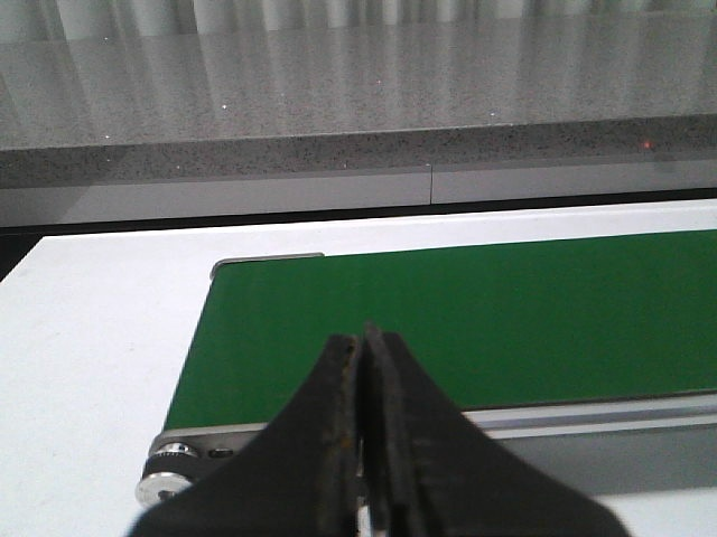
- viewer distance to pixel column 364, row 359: 0.120m
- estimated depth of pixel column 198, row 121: 0.593m
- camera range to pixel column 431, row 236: 0.550m
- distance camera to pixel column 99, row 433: 0.352m
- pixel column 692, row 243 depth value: 0.384m
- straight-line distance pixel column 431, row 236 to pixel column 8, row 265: 0.448m
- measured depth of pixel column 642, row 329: 0.307m
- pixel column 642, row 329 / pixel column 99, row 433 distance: 0.333m
